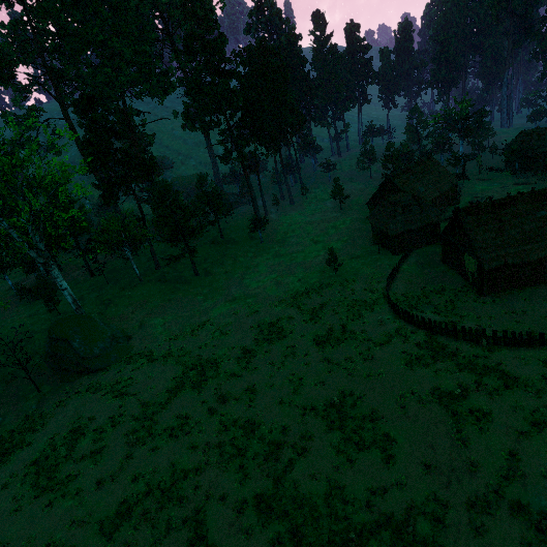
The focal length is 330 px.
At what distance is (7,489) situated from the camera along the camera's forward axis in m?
23.5

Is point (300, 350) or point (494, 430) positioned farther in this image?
point (300, 350)

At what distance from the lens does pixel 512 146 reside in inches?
2182

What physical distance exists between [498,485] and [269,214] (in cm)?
5533

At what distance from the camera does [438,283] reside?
3546 cm

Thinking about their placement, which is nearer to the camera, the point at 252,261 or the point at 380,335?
the point at 380,335

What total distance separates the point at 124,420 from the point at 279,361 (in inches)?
509

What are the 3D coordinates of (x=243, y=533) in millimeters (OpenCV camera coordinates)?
(-1486, 13036, 17513)

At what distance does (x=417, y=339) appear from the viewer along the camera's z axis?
2553 cm

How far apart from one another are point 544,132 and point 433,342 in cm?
5439

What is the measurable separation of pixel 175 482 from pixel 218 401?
6.07 meters

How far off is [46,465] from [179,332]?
16.0m

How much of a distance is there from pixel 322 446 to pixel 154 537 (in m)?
10.1

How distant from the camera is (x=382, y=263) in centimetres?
3987

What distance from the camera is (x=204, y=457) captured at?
2194cm

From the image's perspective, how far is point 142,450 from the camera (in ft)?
77.7

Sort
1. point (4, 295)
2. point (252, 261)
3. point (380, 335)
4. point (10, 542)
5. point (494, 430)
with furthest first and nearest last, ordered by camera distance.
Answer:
point (4, 295)
point (252, 261)
point (380, 335)
point (10, 542)
point (494, 430)

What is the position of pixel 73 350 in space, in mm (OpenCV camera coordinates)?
(-20213, 7657, 34529)

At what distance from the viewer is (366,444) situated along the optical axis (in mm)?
20102

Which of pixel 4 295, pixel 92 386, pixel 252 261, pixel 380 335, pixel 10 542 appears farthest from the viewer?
pixel 4 295

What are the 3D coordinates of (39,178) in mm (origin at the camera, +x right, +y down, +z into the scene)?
(-23158, -9526, 32857)

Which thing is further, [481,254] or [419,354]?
[481,254]

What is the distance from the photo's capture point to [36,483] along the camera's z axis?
23.3 metres
